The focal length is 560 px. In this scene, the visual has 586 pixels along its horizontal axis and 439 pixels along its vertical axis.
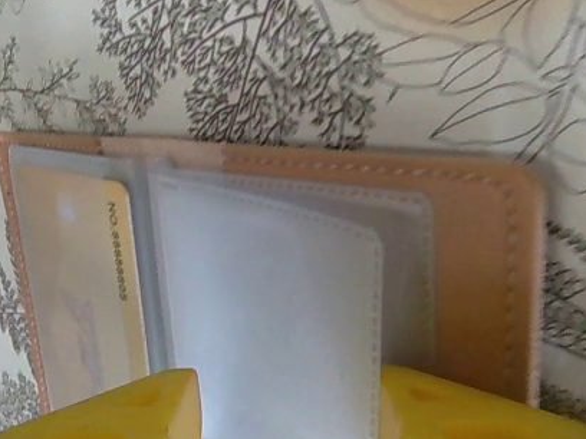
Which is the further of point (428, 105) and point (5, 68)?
point (5, 68)

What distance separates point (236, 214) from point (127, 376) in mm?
72

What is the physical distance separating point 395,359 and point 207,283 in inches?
1.81

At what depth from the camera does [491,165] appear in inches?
3.21

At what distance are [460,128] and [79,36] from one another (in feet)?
0.336

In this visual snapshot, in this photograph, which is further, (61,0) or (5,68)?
(5,68)

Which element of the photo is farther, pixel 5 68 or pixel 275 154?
pixel 5 68

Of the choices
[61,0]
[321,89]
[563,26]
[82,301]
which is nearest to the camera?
[563,26]

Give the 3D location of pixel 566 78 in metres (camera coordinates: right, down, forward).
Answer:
(0.036, -0.019, 0.074)

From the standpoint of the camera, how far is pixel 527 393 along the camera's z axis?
86mm

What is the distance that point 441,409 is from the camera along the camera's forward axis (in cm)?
7.6

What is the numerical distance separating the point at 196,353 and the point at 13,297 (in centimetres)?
10.6

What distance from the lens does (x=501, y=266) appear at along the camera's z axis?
0.083 m

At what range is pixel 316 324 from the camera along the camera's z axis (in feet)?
0.348

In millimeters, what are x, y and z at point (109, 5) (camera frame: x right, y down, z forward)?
(-44, -51, 129)

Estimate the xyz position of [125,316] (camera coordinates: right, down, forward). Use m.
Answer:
(-0.045, 0.026, 0.150)

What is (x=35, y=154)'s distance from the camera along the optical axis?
163 mm

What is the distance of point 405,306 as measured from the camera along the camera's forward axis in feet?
0.307

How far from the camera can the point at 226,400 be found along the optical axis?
0.130 metres

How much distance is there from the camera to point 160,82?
0.124 metres

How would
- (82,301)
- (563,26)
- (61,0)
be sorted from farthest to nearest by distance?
(82,301) → (61,0) → (563,26)

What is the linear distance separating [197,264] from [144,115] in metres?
0.038
